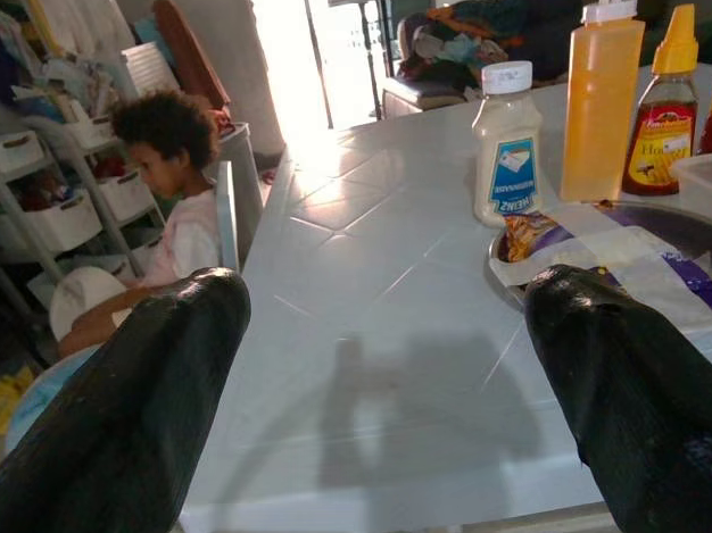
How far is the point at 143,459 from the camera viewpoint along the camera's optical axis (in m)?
0.061

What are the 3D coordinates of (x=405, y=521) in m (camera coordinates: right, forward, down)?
(0.025, 0.235, 0.131)

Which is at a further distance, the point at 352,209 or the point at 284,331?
the point at 352,209

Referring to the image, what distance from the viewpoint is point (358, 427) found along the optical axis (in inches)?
10.25

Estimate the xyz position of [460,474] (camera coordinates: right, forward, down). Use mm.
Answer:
(51, 227, 103)

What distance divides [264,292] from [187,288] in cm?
32.6

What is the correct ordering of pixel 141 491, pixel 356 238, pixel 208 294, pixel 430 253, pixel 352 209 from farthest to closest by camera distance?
pixel 352 209
pixel 356 238
pixel 430 253
pixel 208 294
pixel 141 491

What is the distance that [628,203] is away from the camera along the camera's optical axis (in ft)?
1.184

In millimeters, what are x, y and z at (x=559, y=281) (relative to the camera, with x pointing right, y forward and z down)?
(40, 91, 3)

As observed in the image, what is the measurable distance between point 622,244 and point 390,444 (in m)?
0.199

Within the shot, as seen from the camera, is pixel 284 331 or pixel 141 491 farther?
pixel 284 331

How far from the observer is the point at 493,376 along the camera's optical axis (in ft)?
0.905

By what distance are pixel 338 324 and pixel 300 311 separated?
1.52 inches

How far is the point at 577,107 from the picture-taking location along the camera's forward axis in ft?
1.303

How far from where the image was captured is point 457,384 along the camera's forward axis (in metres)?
0.275

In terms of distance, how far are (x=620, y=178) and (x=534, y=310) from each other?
0.392m

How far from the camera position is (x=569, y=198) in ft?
1.436

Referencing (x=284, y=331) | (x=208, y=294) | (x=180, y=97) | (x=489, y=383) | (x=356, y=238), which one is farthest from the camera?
(x=180, y=97)

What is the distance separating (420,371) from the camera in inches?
11.40

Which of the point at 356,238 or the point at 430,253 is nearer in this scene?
the point at 430,253

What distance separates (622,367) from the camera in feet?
0.220

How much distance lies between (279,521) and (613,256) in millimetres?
253
